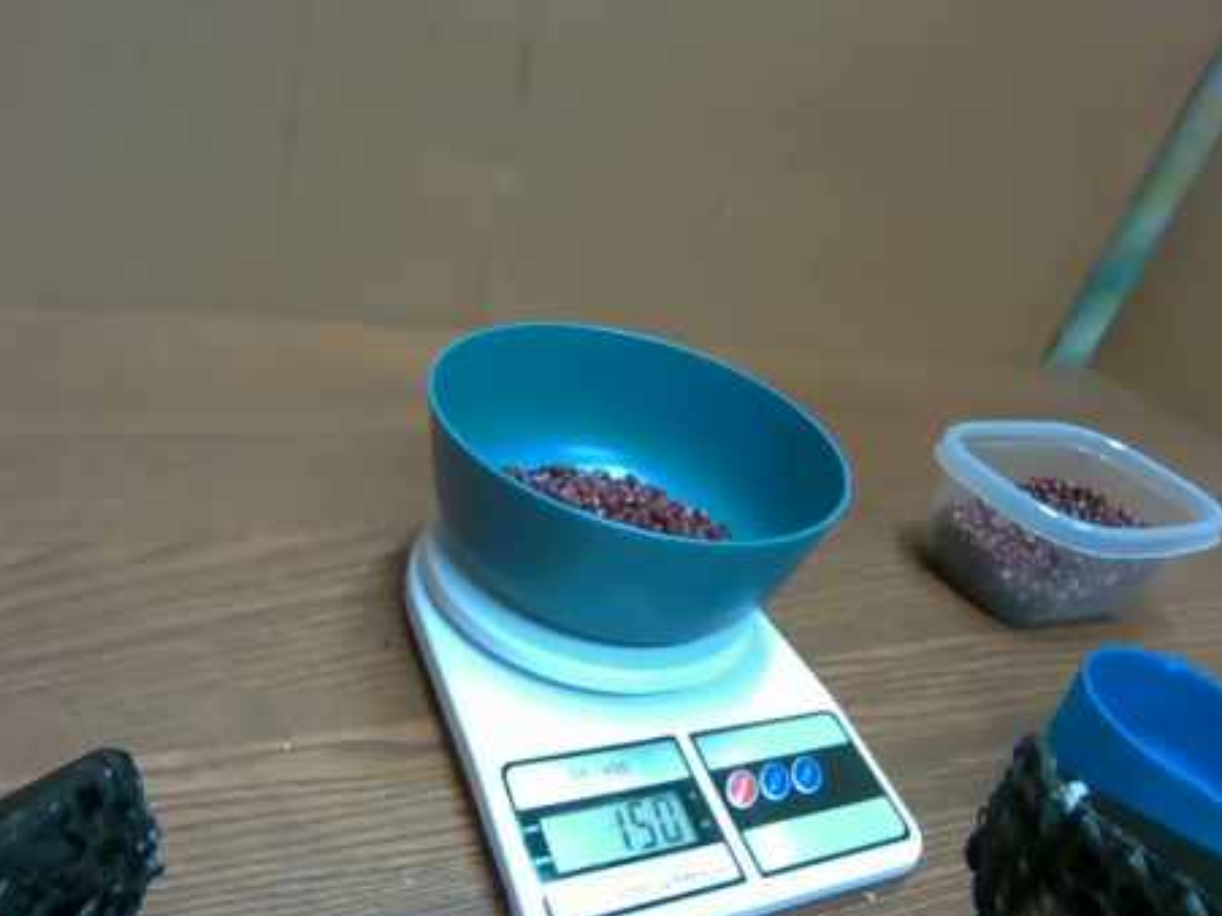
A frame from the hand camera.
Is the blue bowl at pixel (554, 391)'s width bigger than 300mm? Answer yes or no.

no

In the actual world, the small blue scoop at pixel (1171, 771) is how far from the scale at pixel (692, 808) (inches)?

7.5in

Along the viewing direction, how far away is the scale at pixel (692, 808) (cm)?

29.7cm

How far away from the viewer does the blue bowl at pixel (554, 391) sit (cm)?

41.1cm

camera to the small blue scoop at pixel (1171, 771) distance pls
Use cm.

33.0cm

